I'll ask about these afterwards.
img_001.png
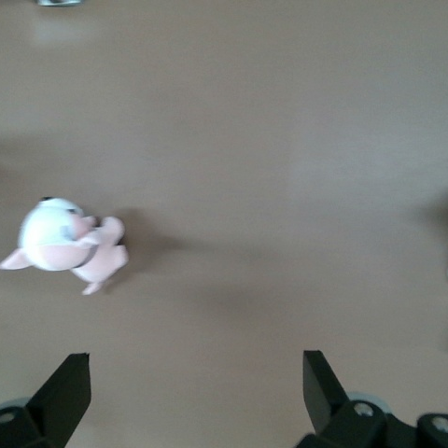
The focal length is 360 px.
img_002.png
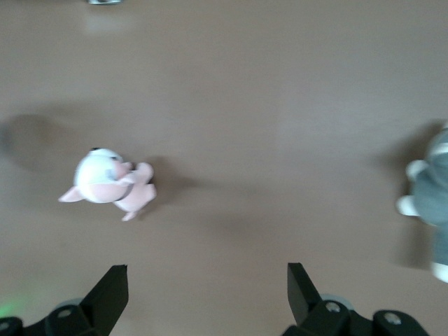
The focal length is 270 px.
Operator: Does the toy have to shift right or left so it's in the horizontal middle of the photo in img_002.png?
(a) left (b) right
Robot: (b) right
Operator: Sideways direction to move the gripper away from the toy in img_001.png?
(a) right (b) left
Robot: (a) right
